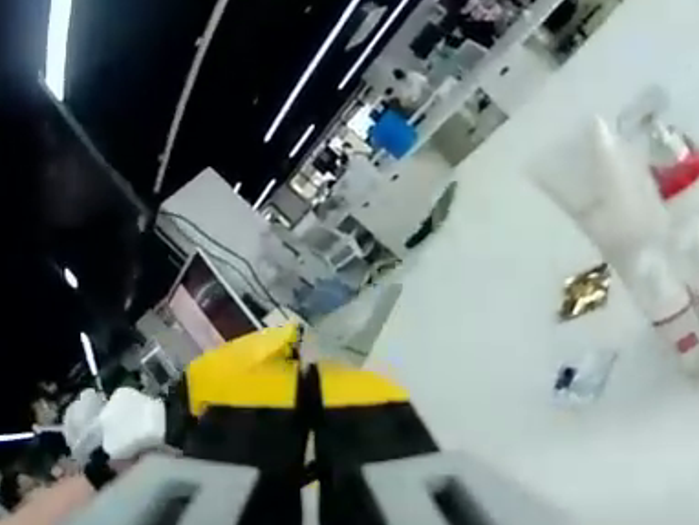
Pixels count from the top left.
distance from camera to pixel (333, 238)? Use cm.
About 360.9 cm from the camera.

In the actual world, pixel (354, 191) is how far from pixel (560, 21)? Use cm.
That's roughly 235.6 cm.

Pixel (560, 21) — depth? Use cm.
It's about 234.3 cm away.

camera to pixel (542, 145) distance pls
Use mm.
687 mm or so.

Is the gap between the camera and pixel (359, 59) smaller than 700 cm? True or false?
true

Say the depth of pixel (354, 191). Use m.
Looks like 3.249 m.

